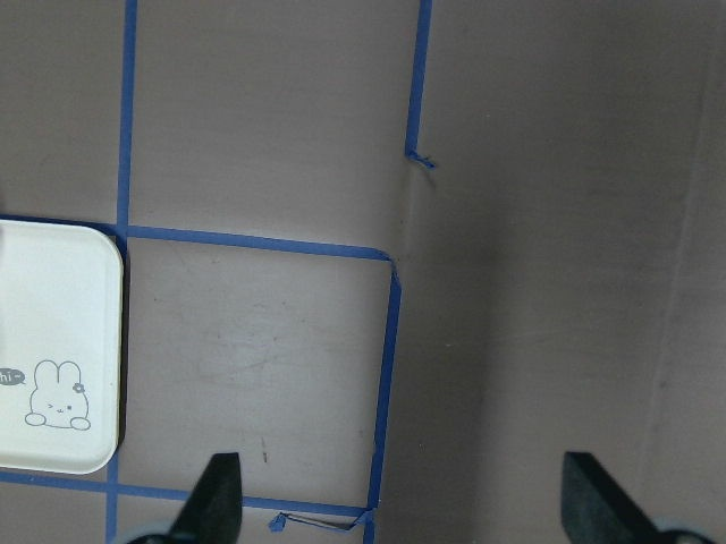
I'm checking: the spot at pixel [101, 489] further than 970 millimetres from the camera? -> Nope
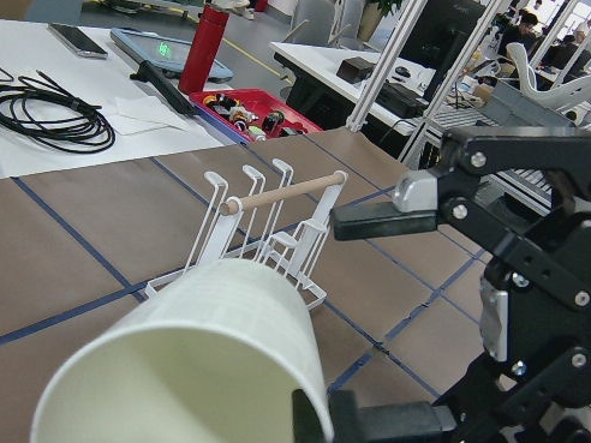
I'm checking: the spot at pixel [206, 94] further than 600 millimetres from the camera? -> Yep
